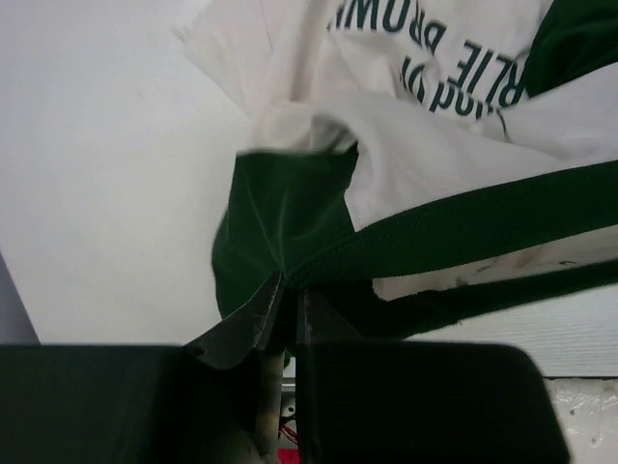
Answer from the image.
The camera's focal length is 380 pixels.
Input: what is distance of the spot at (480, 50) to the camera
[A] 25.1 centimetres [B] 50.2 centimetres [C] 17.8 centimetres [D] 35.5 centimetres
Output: A
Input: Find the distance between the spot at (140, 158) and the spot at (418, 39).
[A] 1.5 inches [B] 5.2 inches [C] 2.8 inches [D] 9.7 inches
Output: D
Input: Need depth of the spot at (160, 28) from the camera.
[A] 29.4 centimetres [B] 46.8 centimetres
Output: A
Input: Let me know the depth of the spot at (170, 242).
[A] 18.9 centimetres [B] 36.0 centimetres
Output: B
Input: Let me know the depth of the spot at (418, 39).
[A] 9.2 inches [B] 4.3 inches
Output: A
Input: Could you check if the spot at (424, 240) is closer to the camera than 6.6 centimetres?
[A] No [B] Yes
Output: A
